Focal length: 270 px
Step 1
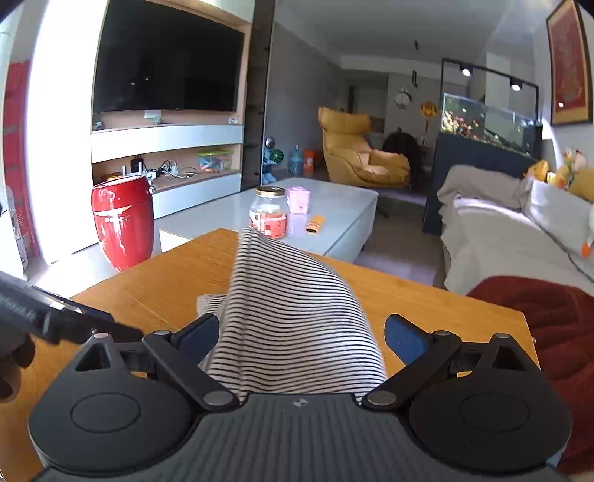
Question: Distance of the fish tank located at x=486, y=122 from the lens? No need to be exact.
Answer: Roughly 1.8m

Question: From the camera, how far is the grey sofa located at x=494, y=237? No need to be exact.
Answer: Roughly 0.9m

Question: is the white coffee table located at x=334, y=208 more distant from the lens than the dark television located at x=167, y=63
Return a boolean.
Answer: False

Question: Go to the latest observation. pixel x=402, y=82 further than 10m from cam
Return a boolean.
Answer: False

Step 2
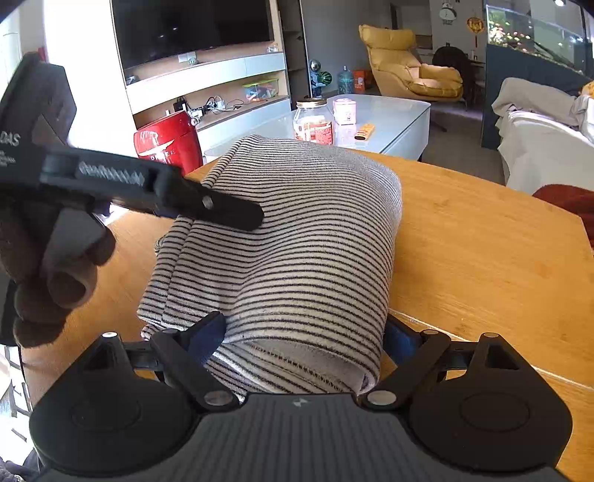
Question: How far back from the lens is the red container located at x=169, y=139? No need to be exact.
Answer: Roughly 0.9m

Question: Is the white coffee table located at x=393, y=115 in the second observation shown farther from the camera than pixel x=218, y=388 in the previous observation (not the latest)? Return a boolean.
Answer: True

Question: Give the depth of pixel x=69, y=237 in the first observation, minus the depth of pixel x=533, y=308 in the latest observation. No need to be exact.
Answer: 1.3m

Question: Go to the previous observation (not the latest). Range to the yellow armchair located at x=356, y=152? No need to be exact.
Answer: Roughly 2.2m

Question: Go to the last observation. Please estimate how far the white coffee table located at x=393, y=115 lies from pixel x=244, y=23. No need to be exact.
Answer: Roughly 2.0m

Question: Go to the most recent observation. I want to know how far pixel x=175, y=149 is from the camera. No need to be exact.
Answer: Roughly 0.9m

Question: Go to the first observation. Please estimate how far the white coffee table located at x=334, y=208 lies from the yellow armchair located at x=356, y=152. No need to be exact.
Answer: Roughly 1.3m

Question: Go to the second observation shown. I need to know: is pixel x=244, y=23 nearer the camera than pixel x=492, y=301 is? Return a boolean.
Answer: False

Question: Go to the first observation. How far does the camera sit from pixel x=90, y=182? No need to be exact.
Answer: Roughly 1.4m

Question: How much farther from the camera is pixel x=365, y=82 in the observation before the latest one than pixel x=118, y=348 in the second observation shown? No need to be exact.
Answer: 5.0m

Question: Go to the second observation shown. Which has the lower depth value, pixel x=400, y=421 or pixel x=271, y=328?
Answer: Pixel x=400, y=421

